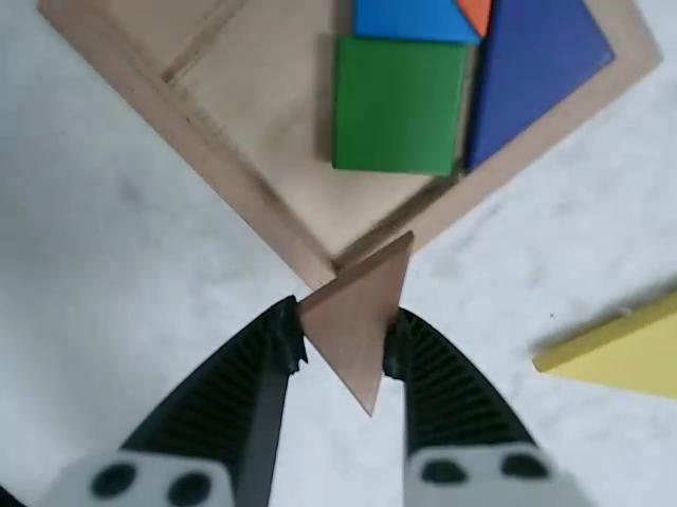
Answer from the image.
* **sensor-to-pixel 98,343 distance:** 175 mm
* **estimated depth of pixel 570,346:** 168 mm
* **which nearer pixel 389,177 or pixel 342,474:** pixel 389,177
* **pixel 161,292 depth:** 166 mm
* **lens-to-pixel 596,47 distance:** 125 mm
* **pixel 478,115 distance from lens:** 133 mm
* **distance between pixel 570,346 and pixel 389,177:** 89 mm
